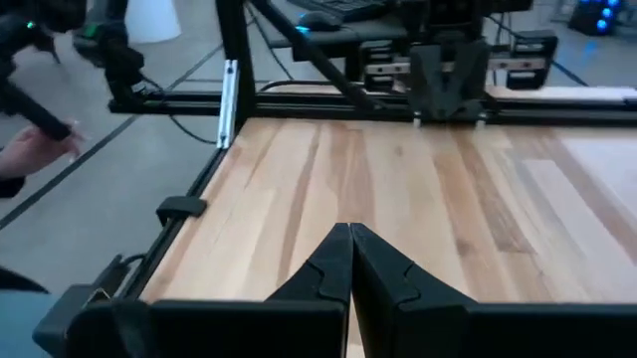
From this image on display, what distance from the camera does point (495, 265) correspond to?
0.335 meters

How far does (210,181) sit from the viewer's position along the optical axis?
46.4cm

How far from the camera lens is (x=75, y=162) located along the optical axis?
217.6 centimetres

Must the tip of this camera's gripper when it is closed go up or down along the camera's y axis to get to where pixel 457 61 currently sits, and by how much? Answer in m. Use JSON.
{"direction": "up", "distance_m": 0.132}

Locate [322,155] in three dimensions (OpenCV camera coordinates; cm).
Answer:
(0.6, -3.9, 50.5)

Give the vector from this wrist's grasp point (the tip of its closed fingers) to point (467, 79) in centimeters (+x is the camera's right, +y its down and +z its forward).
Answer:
(13.0, -11.5, 19.7)

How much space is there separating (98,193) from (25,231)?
0.370 metres

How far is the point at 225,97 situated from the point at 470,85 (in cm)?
38.6

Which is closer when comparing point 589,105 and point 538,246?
point 538,246

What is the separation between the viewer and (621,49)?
3324mm

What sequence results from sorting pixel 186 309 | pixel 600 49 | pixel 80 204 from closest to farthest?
1. pixel 186 309
2. pixel 80 204
3. pixel 600 49

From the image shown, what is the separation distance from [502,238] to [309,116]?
377 millimetres

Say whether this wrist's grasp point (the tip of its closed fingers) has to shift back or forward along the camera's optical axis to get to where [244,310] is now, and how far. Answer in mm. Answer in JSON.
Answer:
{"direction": "back", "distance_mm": 74}

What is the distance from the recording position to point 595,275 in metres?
0.320

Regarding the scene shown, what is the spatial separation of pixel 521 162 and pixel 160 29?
425.8cm

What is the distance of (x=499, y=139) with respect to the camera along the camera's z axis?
523mm

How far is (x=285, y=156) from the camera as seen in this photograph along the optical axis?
506mm

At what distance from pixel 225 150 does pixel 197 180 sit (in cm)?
8.1

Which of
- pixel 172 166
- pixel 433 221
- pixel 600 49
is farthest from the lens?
pixel 600 49

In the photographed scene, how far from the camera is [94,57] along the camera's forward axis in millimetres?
571

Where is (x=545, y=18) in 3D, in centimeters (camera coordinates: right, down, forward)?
(306.7, -219.4, 434.3)

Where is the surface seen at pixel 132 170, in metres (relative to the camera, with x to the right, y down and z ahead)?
(-1.198, -0.064, 2.073)

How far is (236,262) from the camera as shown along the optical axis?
350mm

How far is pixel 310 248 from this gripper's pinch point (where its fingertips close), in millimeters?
259

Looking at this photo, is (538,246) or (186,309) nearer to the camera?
(186,309)

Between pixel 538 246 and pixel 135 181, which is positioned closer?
pixel 538 246

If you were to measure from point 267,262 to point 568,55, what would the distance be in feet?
13.531
